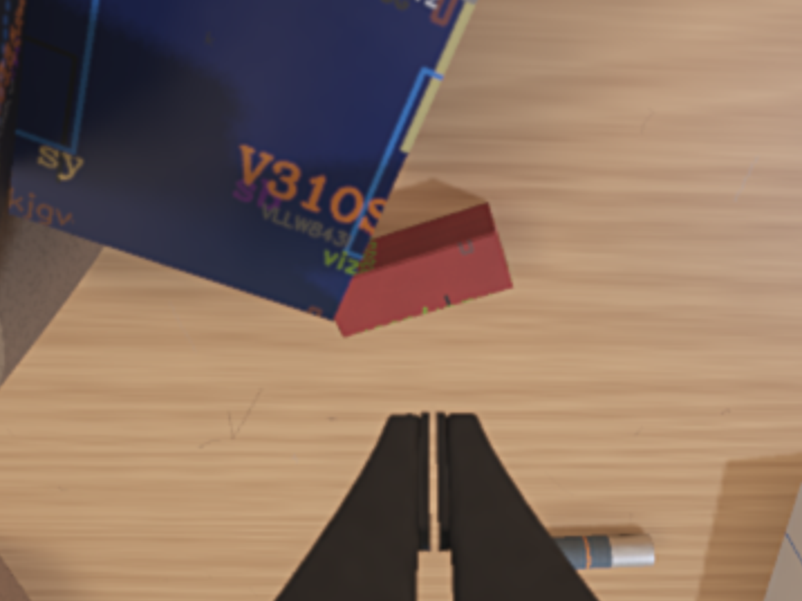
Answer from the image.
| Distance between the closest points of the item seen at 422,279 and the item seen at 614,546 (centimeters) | 14.8 |
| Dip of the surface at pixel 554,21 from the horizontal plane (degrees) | 0 |
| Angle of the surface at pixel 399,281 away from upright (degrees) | 90 |
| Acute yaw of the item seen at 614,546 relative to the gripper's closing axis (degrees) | 1 |
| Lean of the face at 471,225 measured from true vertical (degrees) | 0 |
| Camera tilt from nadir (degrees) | 34 |
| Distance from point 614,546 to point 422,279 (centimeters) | 17.4 |
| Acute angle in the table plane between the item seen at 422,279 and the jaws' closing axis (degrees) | 18 |
